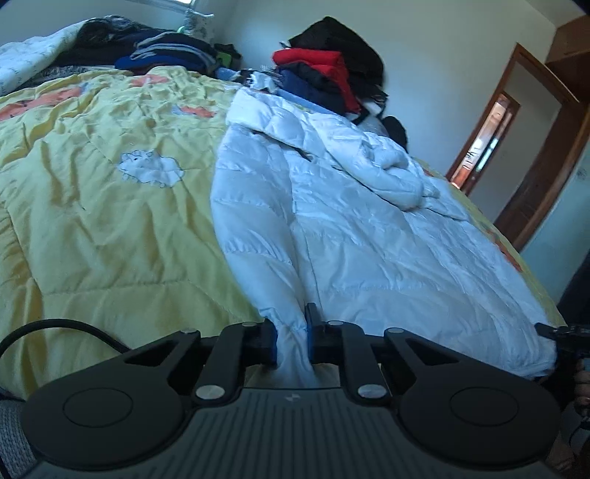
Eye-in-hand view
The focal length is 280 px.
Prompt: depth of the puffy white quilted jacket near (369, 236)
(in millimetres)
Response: 264 millimeters

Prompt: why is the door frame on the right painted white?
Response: it's not white, it's brown wood

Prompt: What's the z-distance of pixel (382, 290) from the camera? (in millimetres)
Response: 199 millimeters

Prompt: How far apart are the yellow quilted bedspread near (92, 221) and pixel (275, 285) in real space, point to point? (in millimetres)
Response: 131 millimeters

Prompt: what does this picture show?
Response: a black gripper holding part of a white puffy jacket laid out on a bed, with piles of clothes behind it.

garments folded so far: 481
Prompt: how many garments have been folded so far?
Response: 481 garments have been folded so far.

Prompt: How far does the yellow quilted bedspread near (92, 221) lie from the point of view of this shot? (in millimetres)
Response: 150 millimeters

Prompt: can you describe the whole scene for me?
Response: a white puffy jacket is spread over a bed with a yellow quilted cover, and a black gripper in front is pinching part of it. dark and red clothes are piled up at the back of the bed. there's a pale wall behind and a wooden door frame off to the right.

